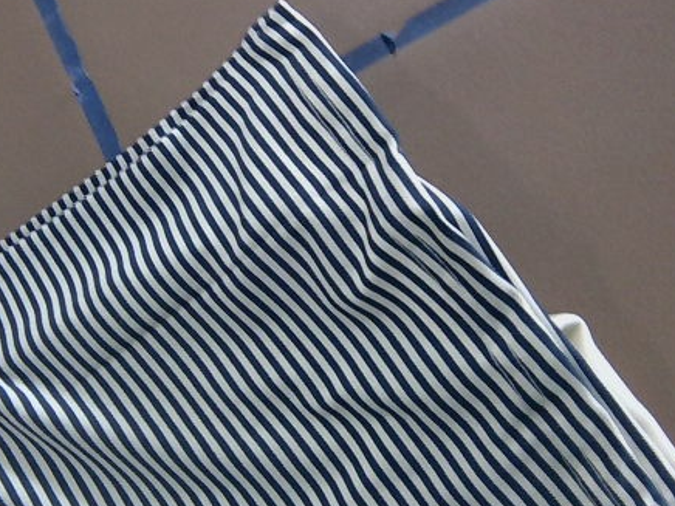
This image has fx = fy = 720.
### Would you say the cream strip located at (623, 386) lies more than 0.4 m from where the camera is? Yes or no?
No.

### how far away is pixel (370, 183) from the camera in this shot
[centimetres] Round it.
27 cm.

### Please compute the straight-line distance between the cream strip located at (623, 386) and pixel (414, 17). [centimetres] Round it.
16 cm.

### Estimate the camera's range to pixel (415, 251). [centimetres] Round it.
27 cm.

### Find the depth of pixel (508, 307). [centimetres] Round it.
26 cm.

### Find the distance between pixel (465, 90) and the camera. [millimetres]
293 mm.

